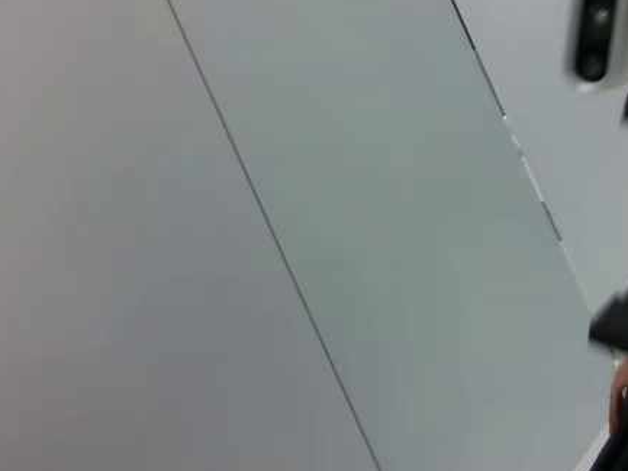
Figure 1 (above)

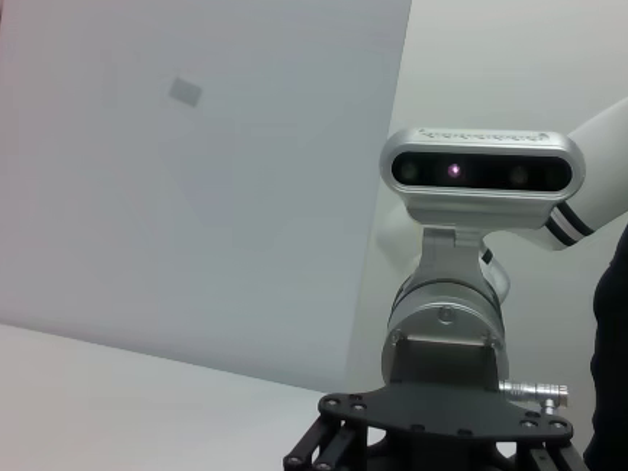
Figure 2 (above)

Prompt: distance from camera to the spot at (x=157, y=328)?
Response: roughly 880 mm

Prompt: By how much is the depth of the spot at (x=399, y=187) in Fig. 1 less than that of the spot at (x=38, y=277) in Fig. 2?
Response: 186 mm

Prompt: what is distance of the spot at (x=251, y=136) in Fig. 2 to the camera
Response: roughly 847 mm

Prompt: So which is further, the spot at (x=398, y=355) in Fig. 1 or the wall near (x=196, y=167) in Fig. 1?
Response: the spot at (x=398, y=355) in Fig. 1

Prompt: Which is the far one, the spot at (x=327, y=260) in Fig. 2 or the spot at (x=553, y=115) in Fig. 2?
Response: the spot at (x=553, y=115) in Fig. 2

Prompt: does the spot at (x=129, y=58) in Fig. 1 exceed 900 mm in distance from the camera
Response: no

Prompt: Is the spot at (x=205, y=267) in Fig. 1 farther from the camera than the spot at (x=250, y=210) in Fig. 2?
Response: no

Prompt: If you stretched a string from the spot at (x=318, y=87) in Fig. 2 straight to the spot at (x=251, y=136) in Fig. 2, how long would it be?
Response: roughly 79 mm

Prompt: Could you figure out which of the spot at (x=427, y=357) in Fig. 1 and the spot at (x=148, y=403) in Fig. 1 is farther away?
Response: the spot at (x=427, y=357) in Fig. 1

